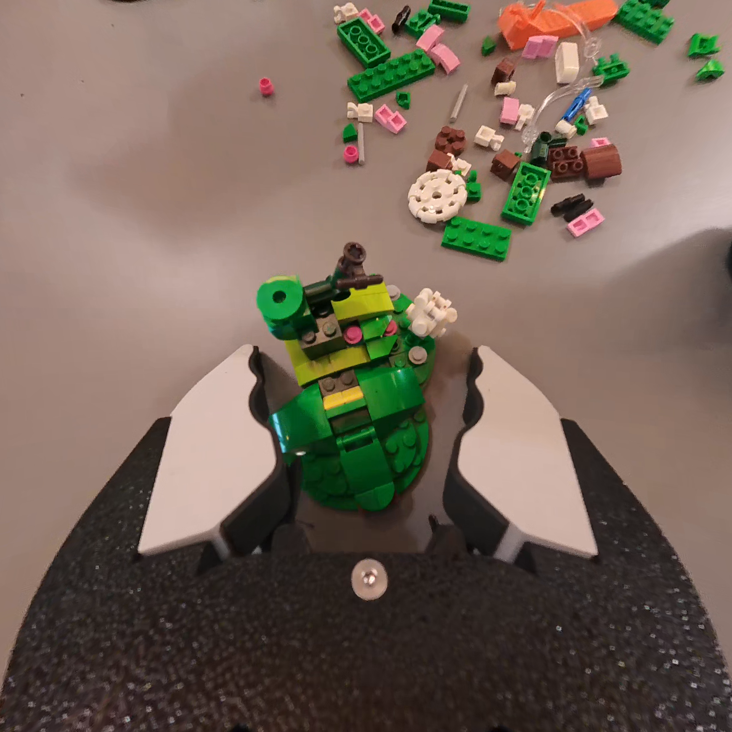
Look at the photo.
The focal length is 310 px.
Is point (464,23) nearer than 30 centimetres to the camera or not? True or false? true
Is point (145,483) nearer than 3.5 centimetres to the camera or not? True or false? false
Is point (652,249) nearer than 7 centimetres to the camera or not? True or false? false
